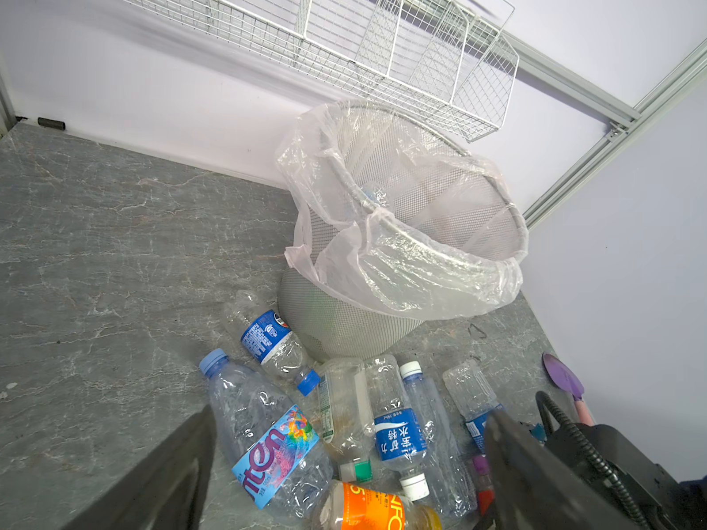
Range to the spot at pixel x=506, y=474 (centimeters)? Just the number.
8.4
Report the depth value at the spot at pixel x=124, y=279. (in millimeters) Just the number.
402
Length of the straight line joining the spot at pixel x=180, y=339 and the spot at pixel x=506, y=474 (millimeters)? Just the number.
411
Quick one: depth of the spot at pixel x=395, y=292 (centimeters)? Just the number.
25.3
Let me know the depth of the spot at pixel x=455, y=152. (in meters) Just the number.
0.428
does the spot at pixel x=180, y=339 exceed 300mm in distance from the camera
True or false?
true
